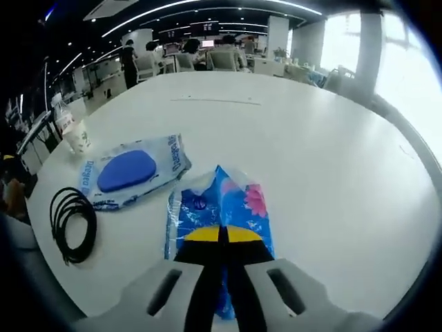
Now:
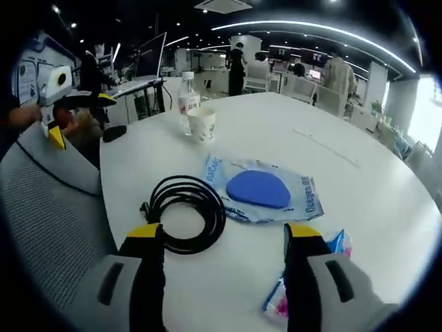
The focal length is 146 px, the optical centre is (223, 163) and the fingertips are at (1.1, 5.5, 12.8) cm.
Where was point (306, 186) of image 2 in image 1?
[172, 144]
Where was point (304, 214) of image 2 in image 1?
[170, 175]
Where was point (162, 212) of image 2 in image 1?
[65, 232]
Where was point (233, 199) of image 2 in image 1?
[105, 192]
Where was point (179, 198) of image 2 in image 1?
[70, 213]
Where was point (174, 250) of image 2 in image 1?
[74, 260]
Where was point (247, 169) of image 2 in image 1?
[113, 156]
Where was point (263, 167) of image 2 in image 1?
[128, 147]
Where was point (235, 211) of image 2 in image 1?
[106, 202]
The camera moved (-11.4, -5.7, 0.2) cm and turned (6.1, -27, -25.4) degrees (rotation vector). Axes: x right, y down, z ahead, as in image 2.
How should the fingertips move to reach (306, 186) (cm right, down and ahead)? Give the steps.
Same point in image 1: (172, 144)
Lens distortion: too large to triangulate
Estimated depth ≈ 24.0 cm
Right of the camera ≈ 15.6 cm
Down from the camera ≈ 4.4 cm
Offset = (right, down, depth) - fingertips = (15.6, 4.4, 24.0) - (1.1, 5.5, 12.8) = (14.5, -1.1, 11.2) cm
Would closing now pinch that exact spot? no
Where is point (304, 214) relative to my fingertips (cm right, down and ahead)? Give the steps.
Same point in image 1: (170, 175)
Lens distortion: too large to triangulate
Estimated depth ≈ 19.7 cm
Right of the camera ≈ 12.9 cm
Down from the camera ≈ 8.3 cm
Offset = (right, down, depth) - fingertips = (12.9, 8.3, 19.7) - (1.1, 5.5, 12.8) = (11.8, 2.8, 6.9) cm
Would closing now pinch that exact spot? no
